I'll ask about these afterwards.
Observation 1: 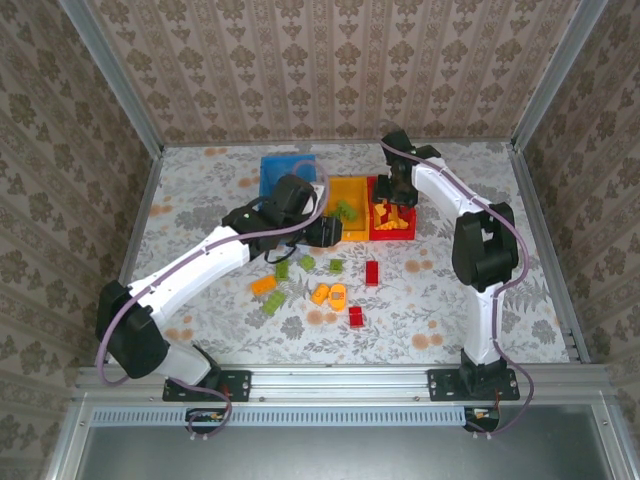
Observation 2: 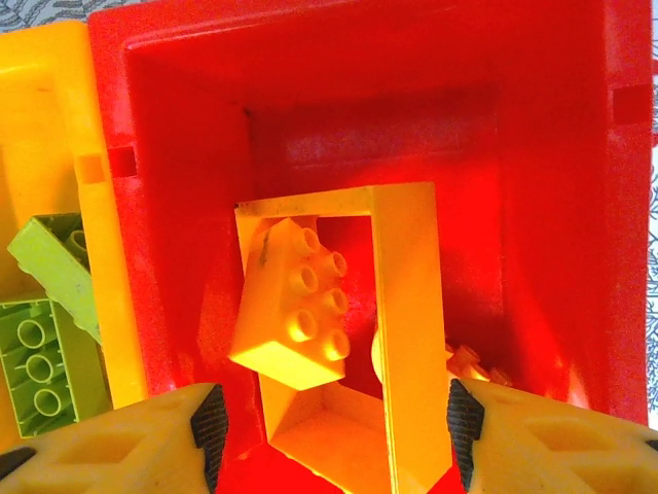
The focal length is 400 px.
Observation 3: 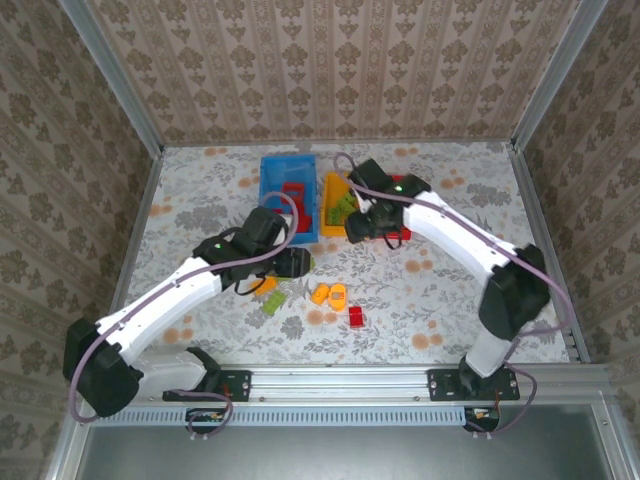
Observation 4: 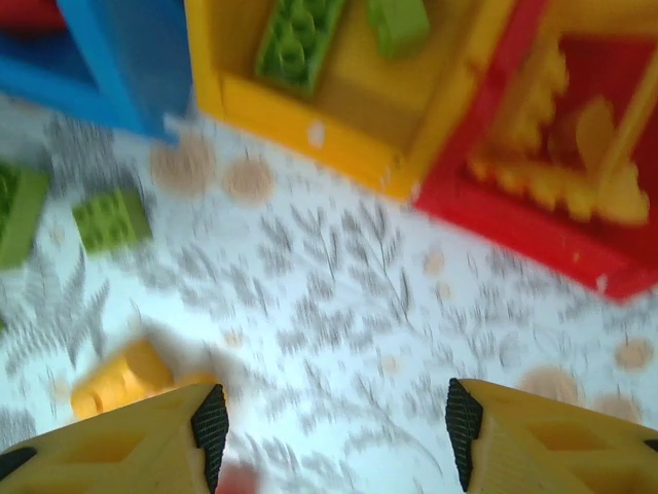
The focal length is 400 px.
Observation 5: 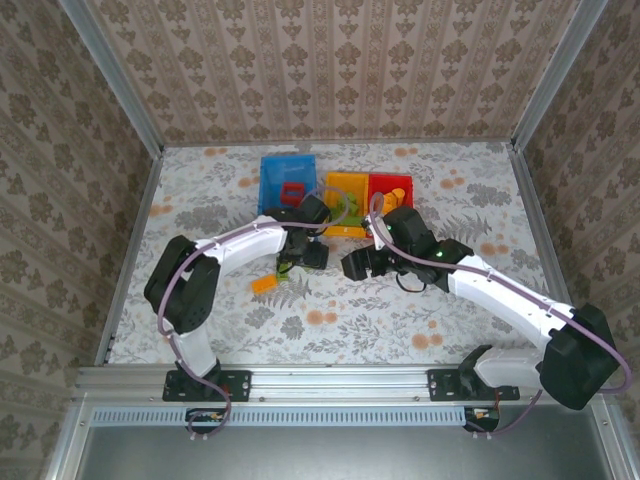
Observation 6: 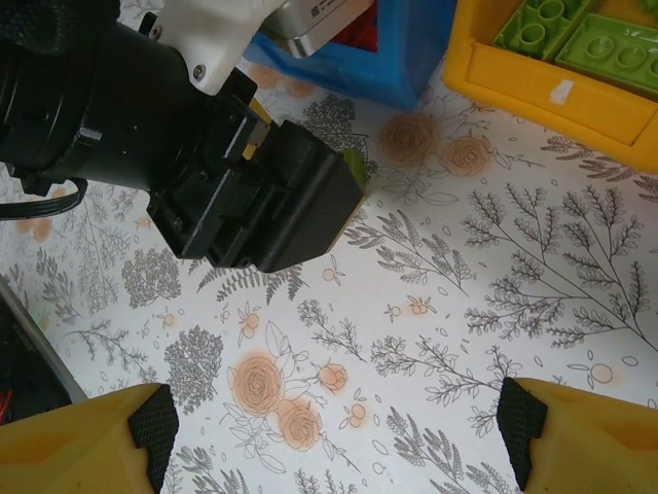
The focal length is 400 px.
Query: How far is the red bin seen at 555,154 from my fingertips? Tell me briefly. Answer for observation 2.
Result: About 8.4 cm straight-line.
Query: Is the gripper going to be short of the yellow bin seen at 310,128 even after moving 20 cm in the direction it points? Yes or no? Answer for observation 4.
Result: no
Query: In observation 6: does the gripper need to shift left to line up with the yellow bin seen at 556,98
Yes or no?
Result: no
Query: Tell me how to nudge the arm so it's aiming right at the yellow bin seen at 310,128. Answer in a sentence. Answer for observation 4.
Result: That's 1.1 cm left and 4.1 cm up.
